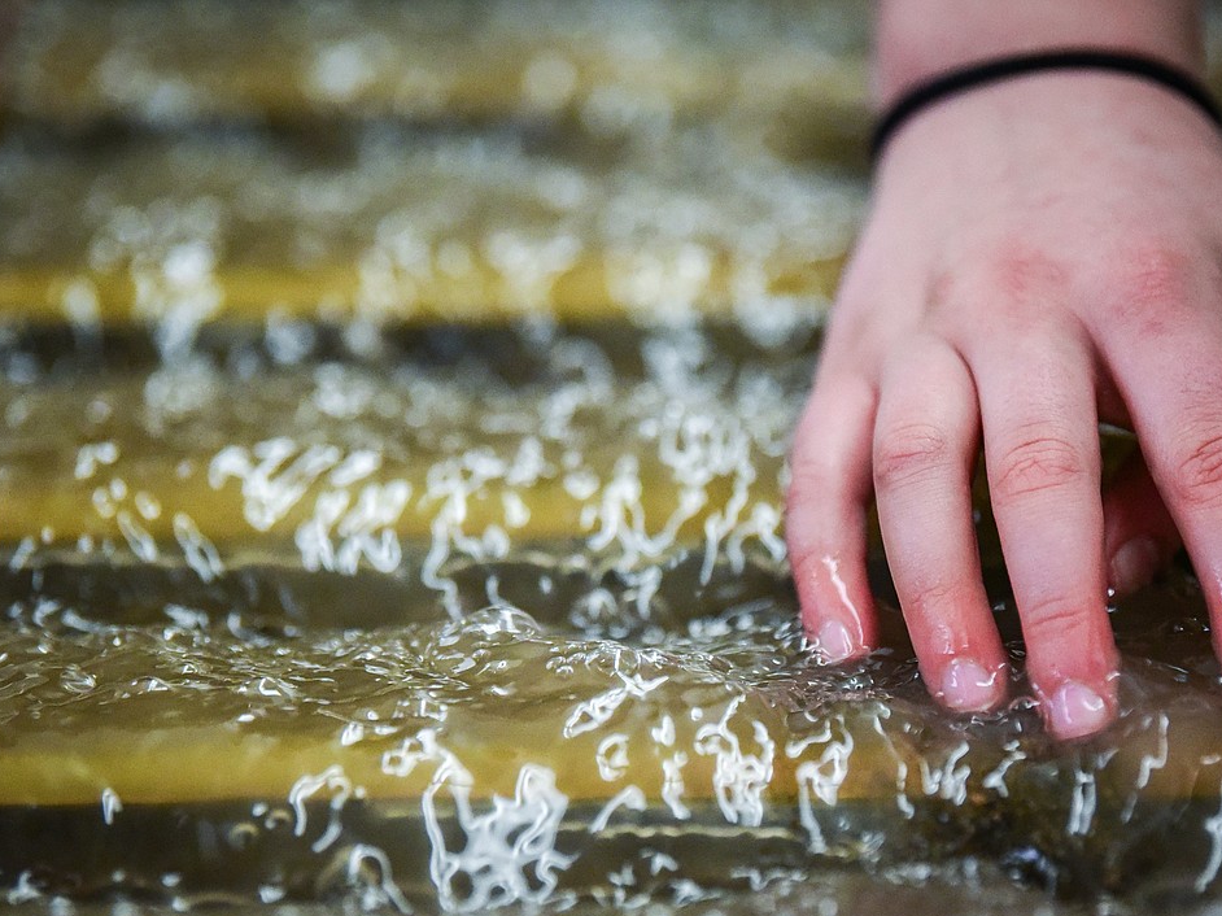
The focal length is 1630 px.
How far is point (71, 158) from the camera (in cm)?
31.9
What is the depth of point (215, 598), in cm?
23.9
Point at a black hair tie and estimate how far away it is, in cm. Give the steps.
Position in the image: (1030, 68)
Endpoints: (890, 107), (1196, 79)
Apparent span = sqrt((1196 - 890)^2 + (107 - 79)^2) = 307 px
Actual span: about 4.9 cm
Distance = focal length * actual span / apparent span = 1630 * 4.9 / 307 = 26.0 cm
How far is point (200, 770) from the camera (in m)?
0.205
